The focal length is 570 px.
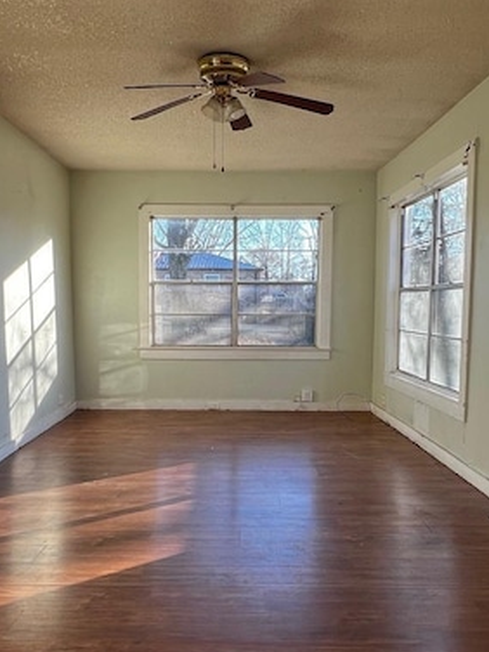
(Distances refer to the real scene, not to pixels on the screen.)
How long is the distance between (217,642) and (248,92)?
9.76 feet

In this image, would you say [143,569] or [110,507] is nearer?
[143,569]

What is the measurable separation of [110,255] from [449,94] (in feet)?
12.1

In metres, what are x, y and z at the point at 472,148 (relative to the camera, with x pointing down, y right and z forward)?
(-1.15, 1.52, 3.85)

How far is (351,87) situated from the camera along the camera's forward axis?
391 cm

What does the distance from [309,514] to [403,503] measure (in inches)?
24.0

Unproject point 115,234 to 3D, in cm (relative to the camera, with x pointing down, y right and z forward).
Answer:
(-94, -137, 617)

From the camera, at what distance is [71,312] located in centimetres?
608

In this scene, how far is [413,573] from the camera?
94.9 inches

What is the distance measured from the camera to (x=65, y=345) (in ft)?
19.2

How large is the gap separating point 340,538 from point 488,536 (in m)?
0.76

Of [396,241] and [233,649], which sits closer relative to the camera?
[233,649]

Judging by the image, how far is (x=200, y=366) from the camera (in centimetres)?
626

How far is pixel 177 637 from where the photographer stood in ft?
6.26

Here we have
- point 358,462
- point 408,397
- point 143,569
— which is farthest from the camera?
point 408,397

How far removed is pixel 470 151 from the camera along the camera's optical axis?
3872mm

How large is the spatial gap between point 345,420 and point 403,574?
11.3 ft

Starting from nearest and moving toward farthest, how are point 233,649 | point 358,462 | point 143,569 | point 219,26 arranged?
point 233,649, point 143,569, point 219,26, point 358,462

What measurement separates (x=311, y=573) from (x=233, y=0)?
267cm

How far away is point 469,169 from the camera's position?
3.90m

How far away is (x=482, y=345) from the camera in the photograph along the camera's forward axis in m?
3.64

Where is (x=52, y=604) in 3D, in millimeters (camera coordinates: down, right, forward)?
(1102, -748, 2150)

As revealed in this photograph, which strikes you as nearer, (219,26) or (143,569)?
(143,569)
